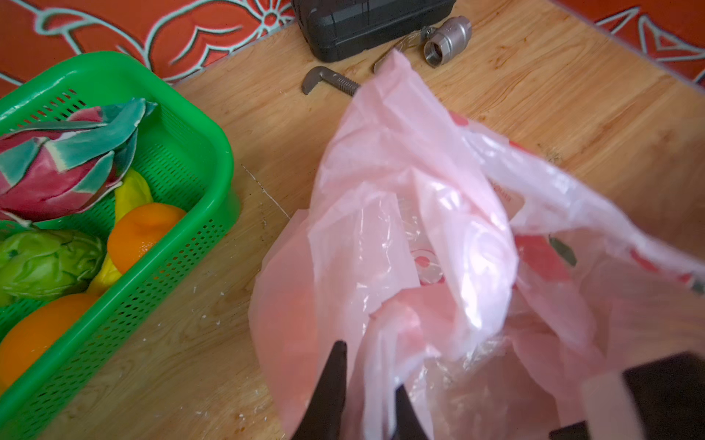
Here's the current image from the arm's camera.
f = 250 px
I need to know which of the metal socket and the dragon fruit at pixel (64, 161) is farther from the camera.
the metal socket

Do you know how wide the metal socket is (centimeters)?
approximately 4.4 centimetres

